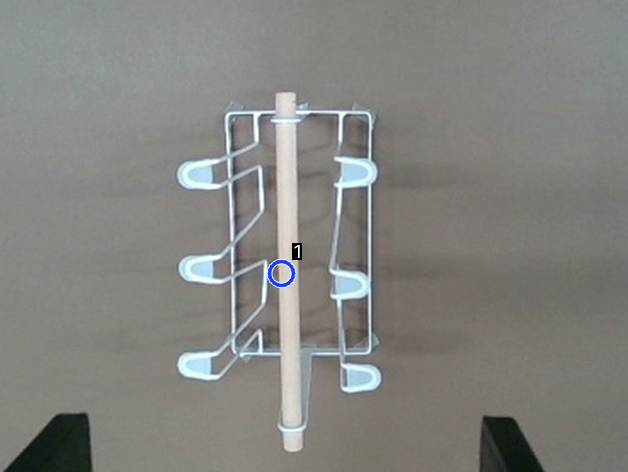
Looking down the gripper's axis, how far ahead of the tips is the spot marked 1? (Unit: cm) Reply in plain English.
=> In the gripper's forward direction, the gap from the tips to the spot marked 1 measures 28 cm.
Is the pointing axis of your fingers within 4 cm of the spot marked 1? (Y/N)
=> Y
